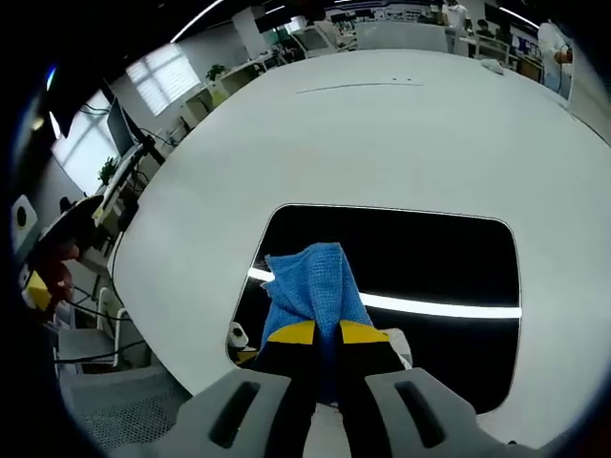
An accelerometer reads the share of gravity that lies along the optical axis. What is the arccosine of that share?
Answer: Approximately 38°.
